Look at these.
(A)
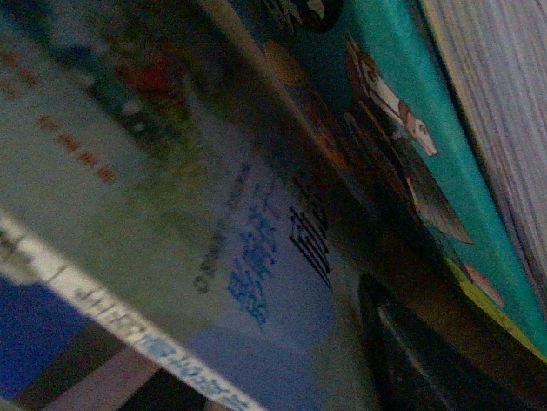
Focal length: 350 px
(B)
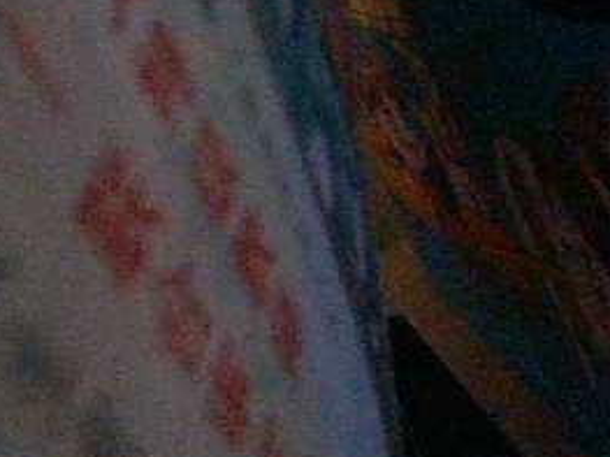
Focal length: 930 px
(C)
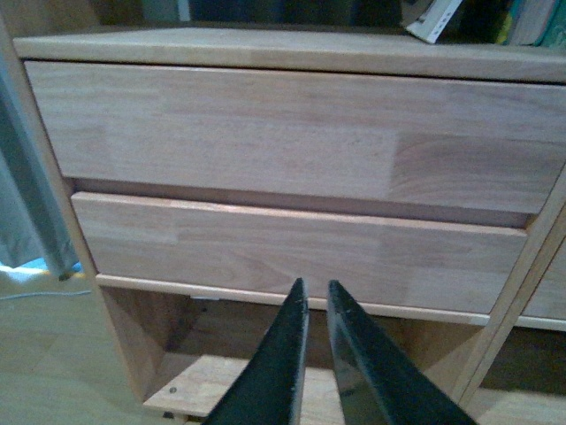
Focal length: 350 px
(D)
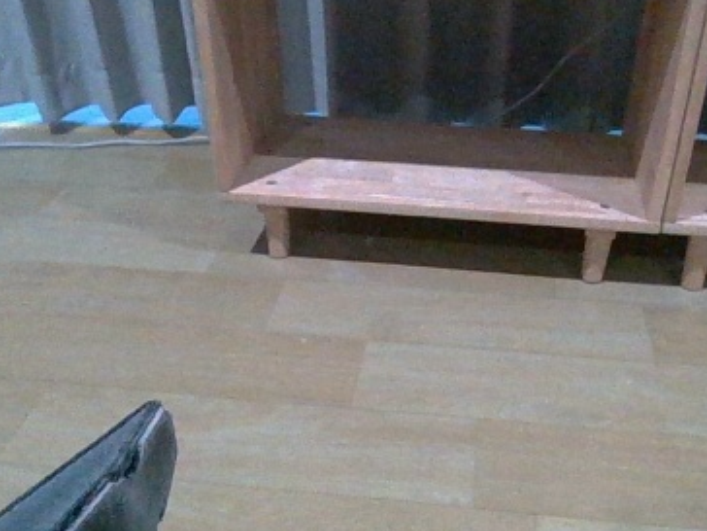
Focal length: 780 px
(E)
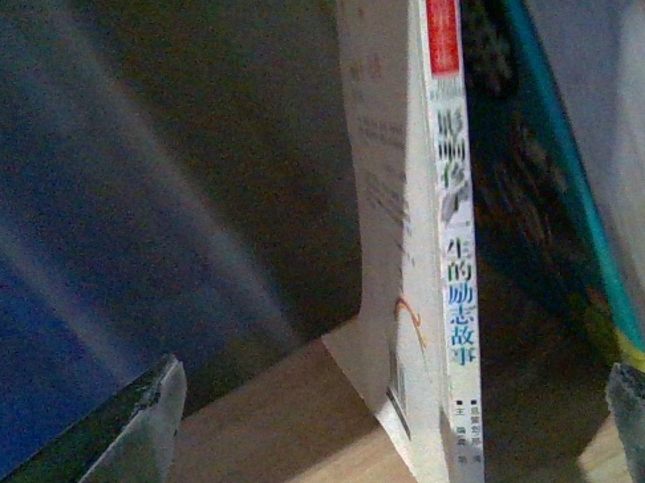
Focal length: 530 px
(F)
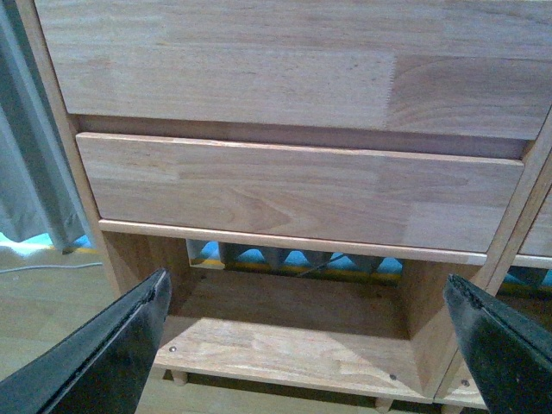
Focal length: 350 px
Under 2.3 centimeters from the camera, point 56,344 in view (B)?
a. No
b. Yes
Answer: a
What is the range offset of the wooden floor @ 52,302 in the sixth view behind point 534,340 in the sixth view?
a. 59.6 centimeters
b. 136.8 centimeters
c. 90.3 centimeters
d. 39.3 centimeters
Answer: c
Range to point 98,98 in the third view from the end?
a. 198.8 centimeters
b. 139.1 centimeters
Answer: b
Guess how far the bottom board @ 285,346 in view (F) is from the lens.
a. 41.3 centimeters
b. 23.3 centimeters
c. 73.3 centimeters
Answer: c
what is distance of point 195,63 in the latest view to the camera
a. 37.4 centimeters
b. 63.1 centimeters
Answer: a
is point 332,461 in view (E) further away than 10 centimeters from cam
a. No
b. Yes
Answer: b
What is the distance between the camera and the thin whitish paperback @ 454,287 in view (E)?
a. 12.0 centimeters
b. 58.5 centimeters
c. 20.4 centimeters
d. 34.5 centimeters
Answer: a
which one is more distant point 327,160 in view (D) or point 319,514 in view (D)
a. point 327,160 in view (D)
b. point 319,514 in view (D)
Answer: a
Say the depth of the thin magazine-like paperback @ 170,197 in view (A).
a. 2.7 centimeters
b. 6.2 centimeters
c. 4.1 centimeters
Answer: b
